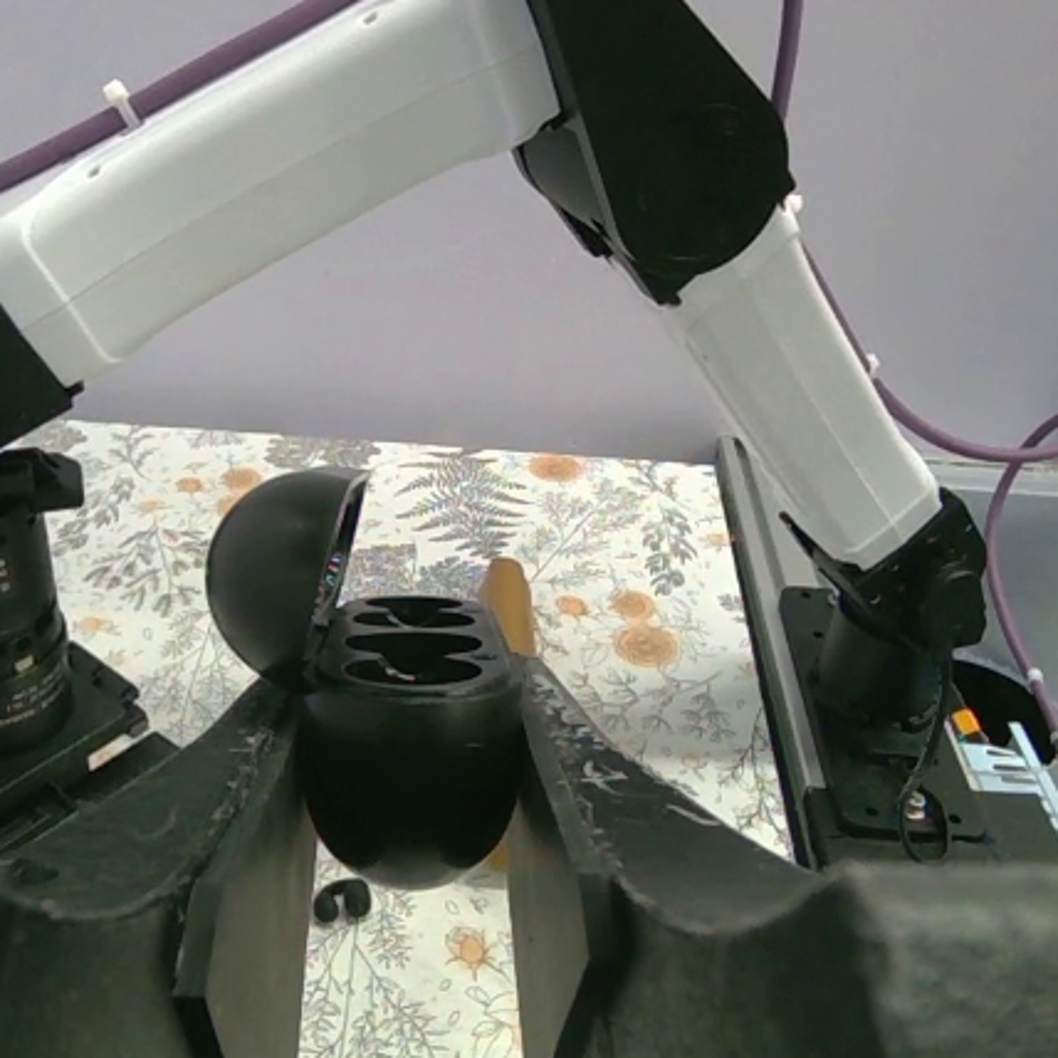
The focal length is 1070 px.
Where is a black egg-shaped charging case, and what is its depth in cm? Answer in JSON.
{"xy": [401, 668], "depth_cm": 12.0}
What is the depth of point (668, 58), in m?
0.315
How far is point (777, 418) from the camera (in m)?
0.428
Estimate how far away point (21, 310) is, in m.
0.318
